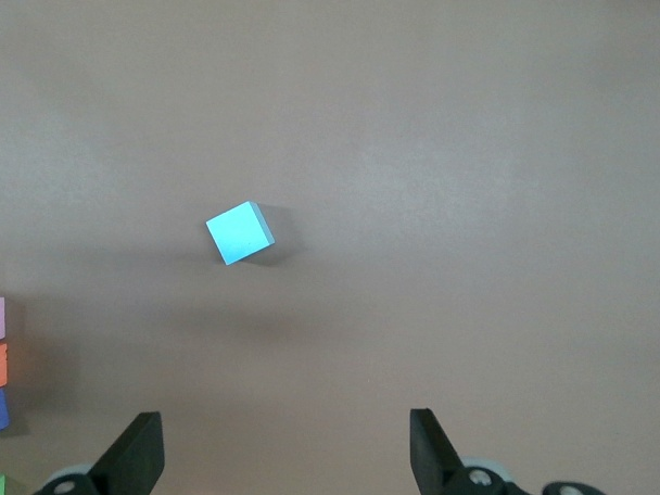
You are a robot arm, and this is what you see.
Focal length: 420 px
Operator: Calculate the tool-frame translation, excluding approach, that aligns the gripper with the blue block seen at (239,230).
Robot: left 3.0 inches, then up 2.3 inches
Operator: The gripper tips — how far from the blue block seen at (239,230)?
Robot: 14.4 inches
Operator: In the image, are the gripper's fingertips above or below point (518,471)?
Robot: above
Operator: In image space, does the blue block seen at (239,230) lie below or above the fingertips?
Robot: above
